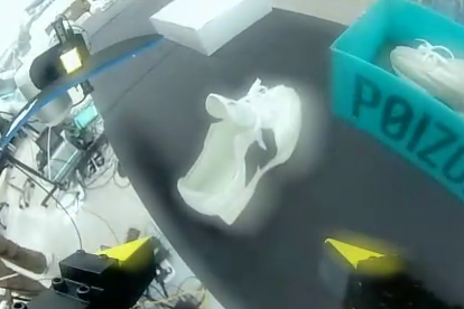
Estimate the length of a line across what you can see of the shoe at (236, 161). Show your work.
True span ~ 23.7 cm
Edges: (218, 216), (263, 86)
Span in the image = sqrt((263 - 218)**2 + (216 - 86)**2) = 138 px
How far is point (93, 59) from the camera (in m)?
0.245
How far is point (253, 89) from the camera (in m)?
0.397
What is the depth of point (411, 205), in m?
0.314
